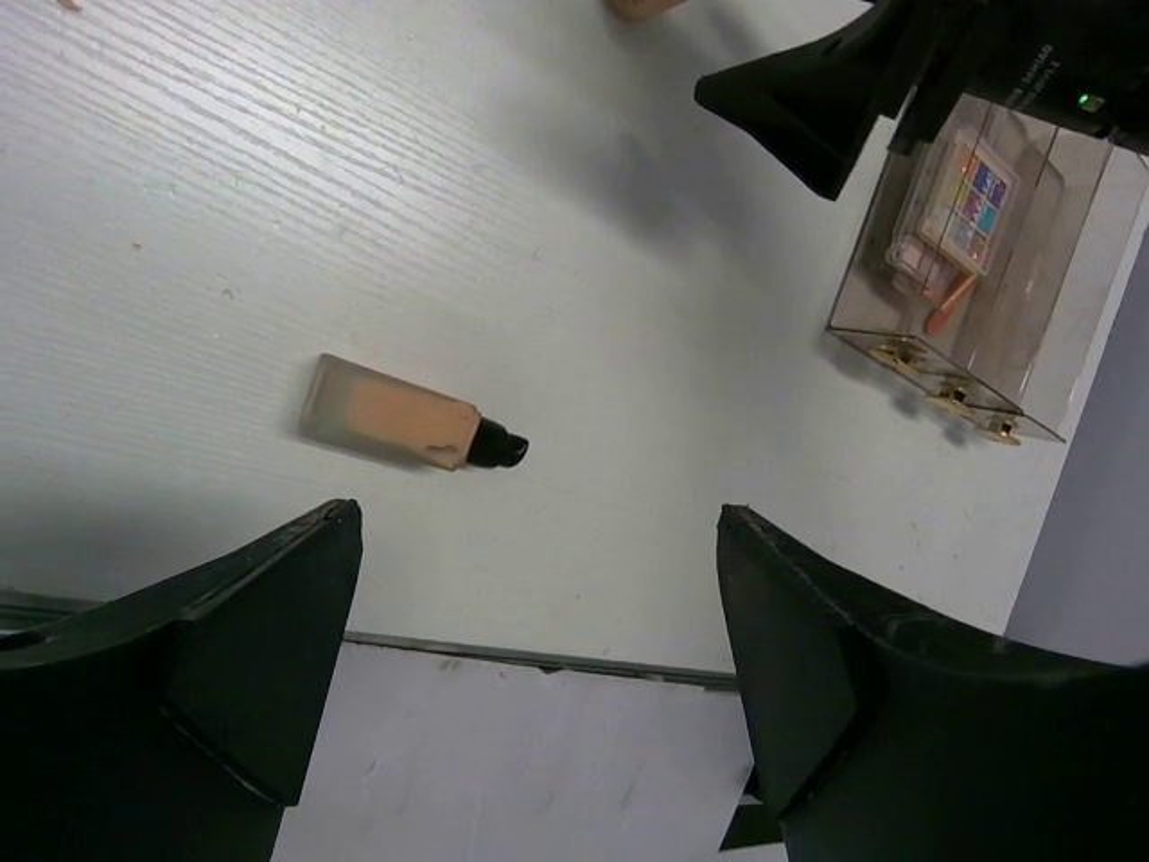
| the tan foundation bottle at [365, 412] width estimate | 3.1 centimetres |
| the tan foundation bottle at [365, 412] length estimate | 10.0 centimetres |
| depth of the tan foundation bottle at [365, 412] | 28.8 centimetres |
